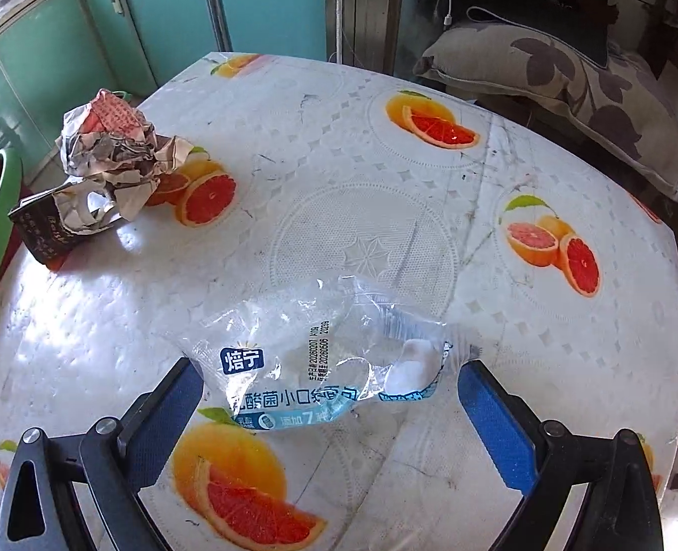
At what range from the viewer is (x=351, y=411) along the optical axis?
11.8 centimetres

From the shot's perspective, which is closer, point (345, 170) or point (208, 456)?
point (208, 456)

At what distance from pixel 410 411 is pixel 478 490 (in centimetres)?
5.1

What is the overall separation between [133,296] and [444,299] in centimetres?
15.7

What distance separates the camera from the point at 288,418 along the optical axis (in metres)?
0.101

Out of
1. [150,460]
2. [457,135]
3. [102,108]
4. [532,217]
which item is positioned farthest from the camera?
[457,135]

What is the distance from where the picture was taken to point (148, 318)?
13.3cm

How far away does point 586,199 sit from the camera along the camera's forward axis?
0.171 meters

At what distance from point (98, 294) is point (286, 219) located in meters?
0.118

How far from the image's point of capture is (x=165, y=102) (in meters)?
0.214

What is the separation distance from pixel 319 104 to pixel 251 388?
0.634 feet

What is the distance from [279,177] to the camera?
170 mm

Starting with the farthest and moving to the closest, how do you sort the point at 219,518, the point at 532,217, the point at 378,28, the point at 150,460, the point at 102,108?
the point at 378,28 → the point at 532,217 → the point at 102,108 → the point at 219,518 → the point at 150,460

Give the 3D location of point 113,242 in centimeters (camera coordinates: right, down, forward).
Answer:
(-13.7, -2.0, 15.2)

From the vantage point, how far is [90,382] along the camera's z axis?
116 mm

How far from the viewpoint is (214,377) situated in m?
0.104

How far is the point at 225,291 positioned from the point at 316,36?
1.873 ft

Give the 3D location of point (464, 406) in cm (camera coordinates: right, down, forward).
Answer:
(4.8, 5.0, 10.4)

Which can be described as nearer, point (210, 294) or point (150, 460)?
point (150, 460)

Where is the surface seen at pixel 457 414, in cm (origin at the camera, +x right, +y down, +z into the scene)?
(5.1, 6.0, 11.7)

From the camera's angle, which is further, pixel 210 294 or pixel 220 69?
pixel 220 69

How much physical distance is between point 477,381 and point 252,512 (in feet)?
0.338

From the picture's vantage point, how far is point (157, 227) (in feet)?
0.510
